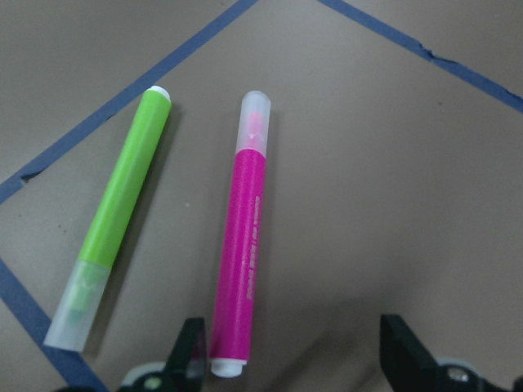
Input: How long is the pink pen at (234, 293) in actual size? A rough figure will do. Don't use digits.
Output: Thirteen centimetres.
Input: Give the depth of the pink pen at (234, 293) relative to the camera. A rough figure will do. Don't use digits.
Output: Fifteen centimetres.
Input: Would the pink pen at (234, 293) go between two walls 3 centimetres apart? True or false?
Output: True.
